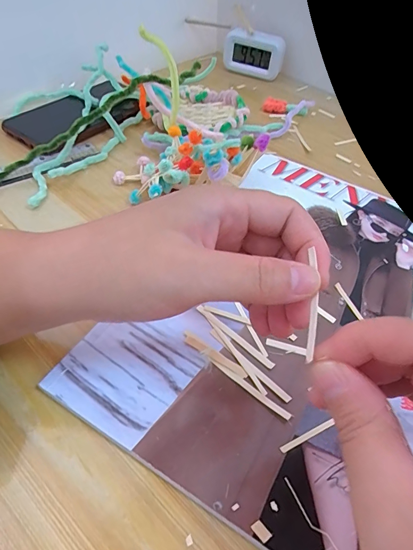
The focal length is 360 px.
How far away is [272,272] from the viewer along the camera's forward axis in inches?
6.00

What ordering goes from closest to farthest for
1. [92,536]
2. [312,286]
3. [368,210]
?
[312,286] → [92,536] → [368,210]

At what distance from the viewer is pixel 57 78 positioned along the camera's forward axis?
46.1cm

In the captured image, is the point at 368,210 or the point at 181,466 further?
the point at 368,210

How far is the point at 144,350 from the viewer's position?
0.238m

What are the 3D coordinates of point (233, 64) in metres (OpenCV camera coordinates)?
(0.041, -0.317, 0.548)

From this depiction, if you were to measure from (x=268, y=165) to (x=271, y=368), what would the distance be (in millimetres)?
237

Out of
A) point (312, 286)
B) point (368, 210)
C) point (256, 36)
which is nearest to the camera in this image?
point (312, 286)

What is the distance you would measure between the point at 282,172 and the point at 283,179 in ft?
0.041

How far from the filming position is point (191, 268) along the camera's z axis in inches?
5.69

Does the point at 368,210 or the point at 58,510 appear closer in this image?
the point at 58,510

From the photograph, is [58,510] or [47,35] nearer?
[58,510]

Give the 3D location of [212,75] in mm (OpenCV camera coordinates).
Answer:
(10, -322, 589)

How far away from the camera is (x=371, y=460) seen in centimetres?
11.9

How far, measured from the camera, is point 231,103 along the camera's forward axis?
43.4 cm

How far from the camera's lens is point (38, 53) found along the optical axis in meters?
0.389

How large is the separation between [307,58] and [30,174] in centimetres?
44.4

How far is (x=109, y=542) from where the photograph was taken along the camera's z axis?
17.7 centimetres

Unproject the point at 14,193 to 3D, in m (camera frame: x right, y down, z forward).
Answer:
(-0.186, -0.079, 0.352)

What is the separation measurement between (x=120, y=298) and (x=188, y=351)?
0.337 feet

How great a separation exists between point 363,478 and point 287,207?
112 millimetres

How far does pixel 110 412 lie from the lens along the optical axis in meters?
0.210

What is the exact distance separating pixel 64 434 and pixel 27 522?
0.138ft
